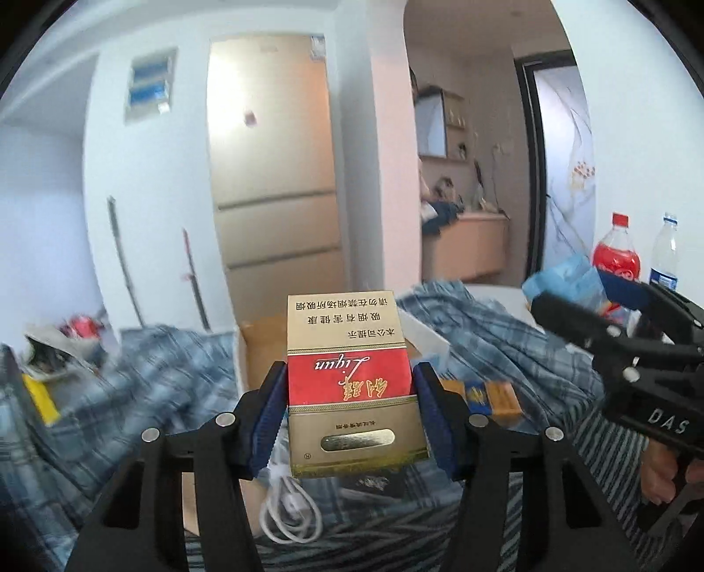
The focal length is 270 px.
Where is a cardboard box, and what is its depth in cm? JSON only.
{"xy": [353, 402], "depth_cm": 10.5}
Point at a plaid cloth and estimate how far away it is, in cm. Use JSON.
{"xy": [170, 380], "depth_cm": 28.0}
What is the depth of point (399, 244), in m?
1.38
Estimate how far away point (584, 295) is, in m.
0.10
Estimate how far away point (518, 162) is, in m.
1.56
